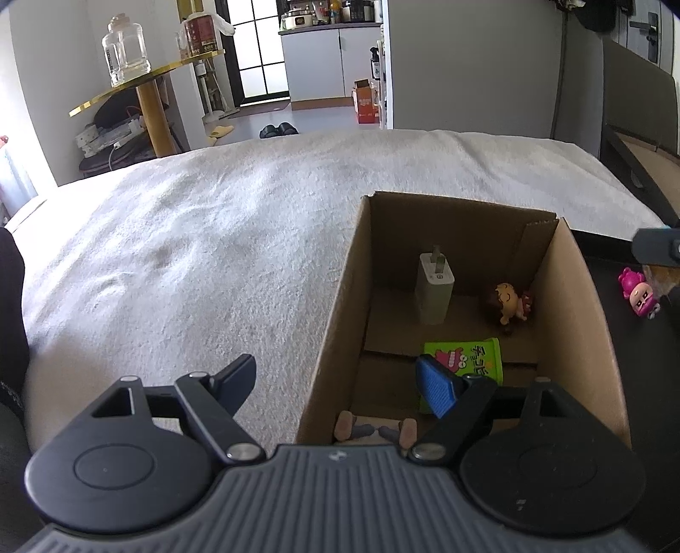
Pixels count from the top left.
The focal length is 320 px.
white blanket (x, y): (213, 238)
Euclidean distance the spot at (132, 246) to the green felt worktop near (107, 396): not in view
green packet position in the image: (472, 362)
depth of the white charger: 8.4 inches
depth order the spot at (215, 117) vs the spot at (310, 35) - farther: the spot at (215, 117)
